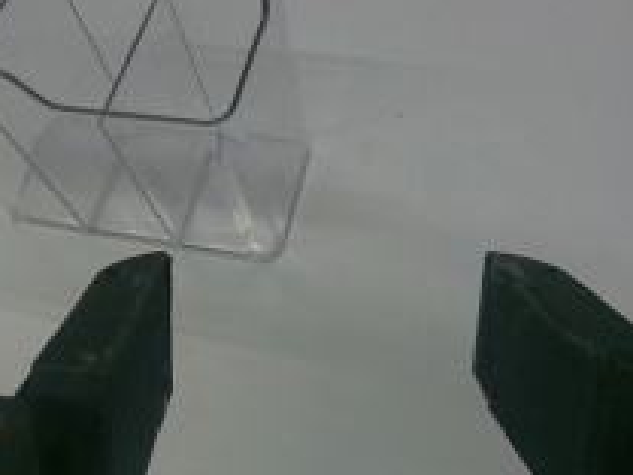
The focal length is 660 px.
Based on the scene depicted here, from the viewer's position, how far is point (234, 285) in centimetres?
25.3

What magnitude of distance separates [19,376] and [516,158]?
212mm

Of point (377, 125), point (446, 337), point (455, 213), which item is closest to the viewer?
point (446, 337)

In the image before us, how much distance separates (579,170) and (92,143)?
0.589ft

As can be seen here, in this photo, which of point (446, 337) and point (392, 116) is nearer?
point (446, 337)

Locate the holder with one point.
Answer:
[98,95]

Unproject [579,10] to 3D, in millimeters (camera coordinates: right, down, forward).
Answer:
(114, -99, 299)

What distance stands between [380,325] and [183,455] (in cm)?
8.3

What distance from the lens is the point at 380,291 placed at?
24.5 cm

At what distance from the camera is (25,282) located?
269 millimetres

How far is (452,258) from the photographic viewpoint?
0.248 metres

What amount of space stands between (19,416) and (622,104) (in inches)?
10.46

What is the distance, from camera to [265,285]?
0.252 meters

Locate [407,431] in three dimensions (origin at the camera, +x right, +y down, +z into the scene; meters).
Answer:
(0.030, 0.064, 0.219)

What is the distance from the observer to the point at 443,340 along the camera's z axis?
233 mm

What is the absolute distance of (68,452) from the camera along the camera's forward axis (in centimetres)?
6.7

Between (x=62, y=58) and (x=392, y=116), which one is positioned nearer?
(x=62, y=58)

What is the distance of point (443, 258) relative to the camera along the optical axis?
0.814ft
